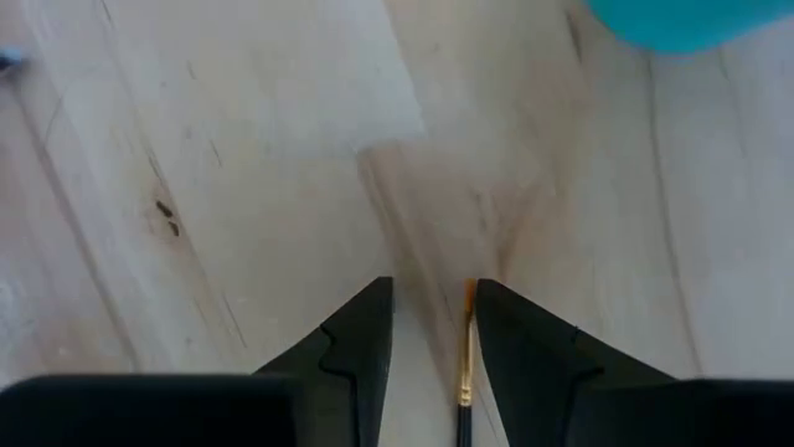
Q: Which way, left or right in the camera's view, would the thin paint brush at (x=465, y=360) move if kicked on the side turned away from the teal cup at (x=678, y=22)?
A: Right.
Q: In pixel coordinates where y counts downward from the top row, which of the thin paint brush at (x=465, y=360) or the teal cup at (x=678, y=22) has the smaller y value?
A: The teal cup.
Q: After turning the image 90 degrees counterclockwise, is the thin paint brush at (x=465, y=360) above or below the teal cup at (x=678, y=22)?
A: Below.
